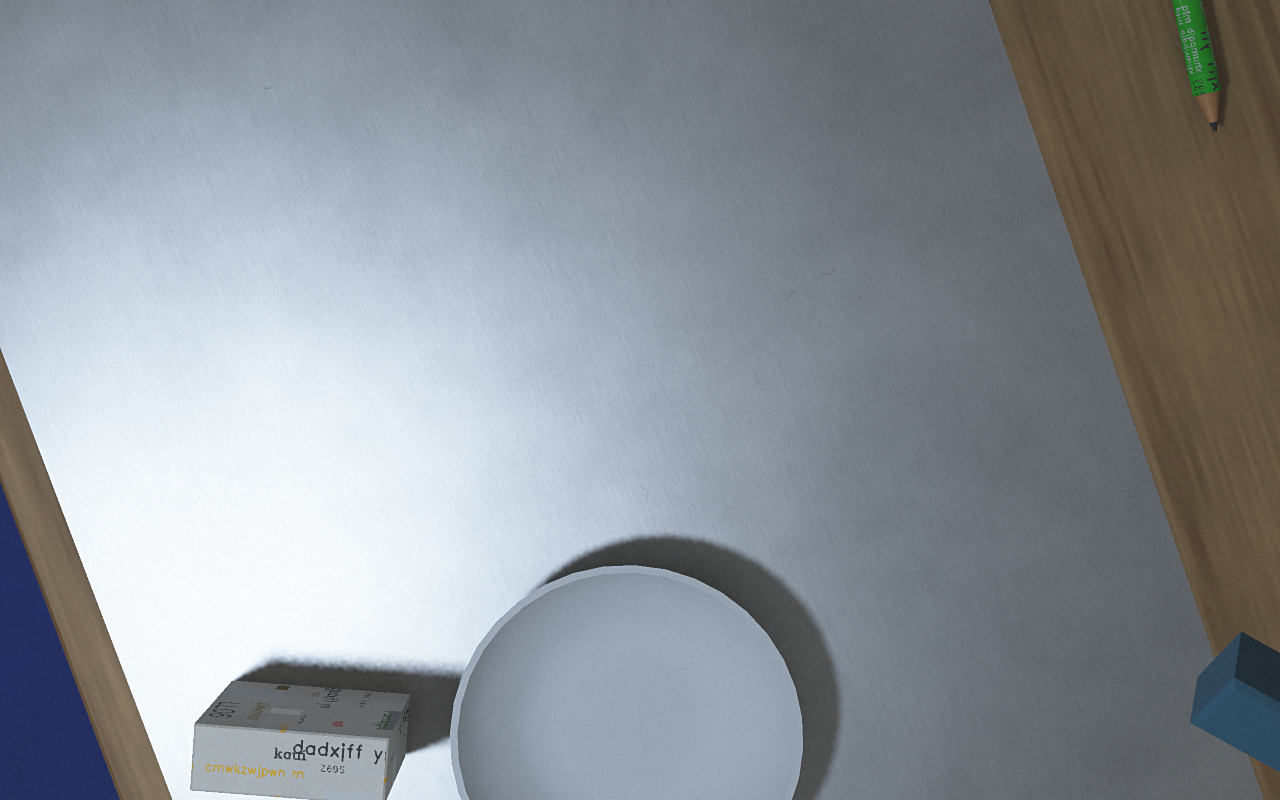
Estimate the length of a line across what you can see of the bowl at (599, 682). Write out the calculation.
Actual size: about 13.3 cm
Endpoints: (460, 682), (792, 682)
Size in the image = 792 - 460 = 332 px
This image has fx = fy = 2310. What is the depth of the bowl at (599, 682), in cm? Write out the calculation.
Distance = focal length * actual size / size in the image = 2310 * 13.3 / 332 = 92.5 cm
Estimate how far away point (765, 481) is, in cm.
95.7
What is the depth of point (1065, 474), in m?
0.957
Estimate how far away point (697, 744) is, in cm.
96.1
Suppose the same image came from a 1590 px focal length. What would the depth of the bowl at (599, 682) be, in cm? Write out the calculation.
Distance = focal length * actual size / size in the image = 1590 * 13.3 / 332 = 63.7 cm
